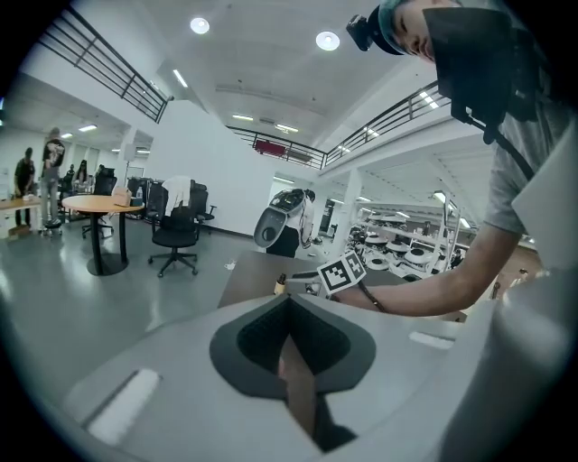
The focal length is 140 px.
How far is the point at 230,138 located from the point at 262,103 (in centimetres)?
427.2

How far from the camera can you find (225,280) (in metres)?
1.619

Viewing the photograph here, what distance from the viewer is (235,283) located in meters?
0.412

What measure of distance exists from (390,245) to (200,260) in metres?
2.947

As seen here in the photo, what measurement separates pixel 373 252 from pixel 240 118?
8936mm

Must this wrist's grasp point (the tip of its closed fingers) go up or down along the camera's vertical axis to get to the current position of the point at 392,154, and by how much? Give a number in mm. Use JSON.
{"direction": "up", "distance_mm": 1278}

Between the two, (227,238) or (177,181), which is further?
(227,238)

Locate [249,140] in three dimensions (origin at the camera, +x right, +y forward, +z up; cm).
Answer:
(-149.8, 468.6, 344.9)

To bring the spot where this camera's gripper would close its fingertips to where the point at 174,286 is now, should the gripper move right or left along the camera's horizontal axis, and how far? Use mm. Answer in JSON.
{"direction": "left", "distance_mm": 1242}

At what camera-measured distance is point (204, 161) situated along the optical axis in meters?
3.043

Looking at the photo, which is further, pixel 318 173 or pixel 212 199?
pixel 318 173

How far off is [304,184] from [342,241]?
3.887 m

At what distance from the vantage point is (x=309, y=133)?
23.587 feet

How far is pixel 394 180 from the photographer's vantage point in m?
3.123

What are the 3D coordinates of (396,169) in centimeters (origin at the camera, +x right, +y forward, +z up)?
(250.9, 254.4, 138.3)

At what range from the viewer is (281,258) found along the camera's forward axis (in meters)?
0.758

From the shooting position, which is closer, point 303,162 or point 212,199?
point 212,199

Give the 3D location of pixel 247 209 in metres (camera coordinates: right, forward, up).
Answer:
(-1.077, 3.554, 0.501)

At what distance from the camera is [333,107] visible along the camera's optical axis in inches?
176.92

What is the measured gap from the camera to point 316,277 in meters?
0.325

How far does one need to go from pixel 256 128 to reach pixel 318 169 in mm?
4923

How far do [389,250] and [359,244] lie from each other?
59.9cm

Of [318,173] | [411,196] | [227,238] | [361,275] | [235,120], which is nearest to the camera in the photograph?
[361,275]

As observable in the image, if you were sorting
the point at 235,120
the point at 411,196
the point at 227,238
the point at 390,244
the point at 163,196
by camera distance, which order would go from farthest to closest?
the point at 235,120
the point at 411,196
the point at 227,238
the point at 390,244
the point at 163,196

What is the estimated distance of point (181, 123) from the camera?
2656mm

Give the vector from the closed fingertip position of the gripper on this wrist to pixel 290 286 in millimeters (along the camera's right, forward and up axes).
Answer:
(0, 378, -165)

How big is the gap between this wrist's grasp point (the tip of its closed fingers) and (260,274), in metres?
0.445
